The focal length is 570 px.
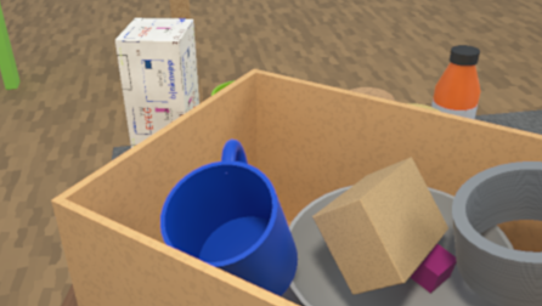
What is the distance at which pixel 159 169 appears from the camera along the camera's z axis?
469 mm

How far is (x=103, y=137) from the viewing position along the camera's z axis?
6.737ft

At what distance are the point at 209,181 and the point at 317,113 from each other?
7.31 inches

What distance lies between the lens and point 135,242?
1.139ft

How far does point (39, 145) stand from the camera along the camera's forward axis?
200.8 centimetres

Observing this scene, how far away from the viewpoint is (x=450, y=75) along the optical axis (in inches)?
26.09

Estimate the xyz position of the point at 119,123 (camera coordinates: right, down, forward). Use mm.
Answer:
(-580, -114, 2149)

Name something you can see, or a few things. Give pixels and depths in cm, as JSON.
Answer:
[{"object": "cube", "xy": [434, 268], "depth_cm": 42.4}, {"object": "box", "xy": [382, 227], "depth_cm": 38.2}, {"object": "mug", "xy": [232, 221], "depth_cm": 43.7}]

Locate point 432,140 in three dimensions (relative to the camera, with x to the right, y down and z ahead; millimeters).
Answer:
(134, -10, 500)

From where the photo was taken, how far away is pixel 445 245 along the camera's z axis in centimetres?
46.4

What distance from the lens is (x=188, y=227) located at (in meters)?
0.404

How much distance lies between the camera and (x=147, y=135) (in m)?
0.644
